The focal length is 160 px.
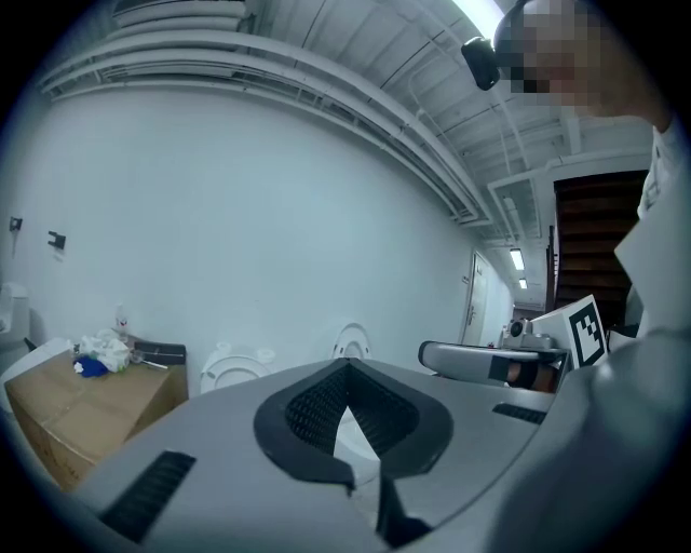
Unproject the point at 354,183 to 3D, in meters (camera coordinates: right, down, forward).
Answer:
(0.065, -0.785, 1.246)

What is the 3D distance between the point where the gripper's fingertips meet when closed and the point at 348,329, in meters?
1.052

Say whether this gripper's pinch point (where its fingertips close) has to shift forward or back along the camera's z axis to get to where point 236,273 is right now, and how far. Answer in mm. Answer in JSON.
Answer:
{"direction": "forward", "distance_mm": 740}

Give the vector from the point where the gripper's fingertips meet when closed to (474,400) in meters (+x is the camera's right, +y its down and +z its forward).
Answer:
(0.043, -0.004, -0.064)

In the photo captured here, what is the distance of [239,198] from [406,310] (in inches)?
64.32

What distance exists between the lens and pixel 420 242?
64.84 inches

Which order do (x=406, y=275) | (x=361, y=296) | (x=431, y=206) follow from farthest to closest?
1. (x=431, y=206)
2. (x=406, y=275)
3. (x=361, y=296)

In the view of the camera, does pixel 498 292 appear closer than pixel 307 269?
No

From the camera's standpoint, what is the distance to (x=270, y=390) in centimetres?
6.5

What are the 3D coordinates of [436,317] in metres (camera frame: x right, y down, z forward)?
(1.086, 0.483, 1.799)

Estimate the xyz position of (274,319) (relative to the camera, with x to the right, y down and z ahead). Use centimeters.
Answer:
(-45.0, 26.3, 95.4)

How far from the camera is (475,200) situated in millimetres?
1592

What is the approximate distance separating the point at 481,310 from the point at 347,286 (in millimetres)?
2994

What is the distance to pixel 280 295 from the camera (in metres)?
0.972

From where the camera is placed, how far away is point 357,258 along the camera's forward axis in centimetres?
125.3

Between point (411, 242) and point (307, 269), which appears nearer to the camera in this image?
point (307, 269)

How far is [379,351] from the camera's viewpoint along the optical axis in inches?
53.38

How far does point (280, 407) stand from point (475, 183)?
2599 millimetres

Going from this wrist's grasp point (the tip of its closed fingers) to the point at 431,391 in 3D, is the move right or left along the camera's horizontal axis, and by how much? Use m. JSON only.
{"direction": "right", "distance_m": 0.029}

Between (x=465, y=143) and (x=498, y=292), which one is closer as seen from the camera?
(x=465, y=143)

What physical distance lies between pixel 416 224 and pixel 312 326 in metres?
1.437

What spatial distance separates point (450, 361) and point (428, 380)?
0.227 ft

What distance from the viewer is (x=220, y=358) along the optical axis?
574 millimetres

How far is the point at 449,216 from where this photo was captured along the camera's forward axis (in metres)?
2.011

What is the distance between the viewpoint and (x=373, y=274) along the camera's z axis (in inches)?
52.08

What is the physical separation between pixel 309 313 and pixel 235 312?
45.9 cm

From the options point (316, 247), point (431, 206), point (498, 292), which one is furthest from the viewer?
point (498, 292)
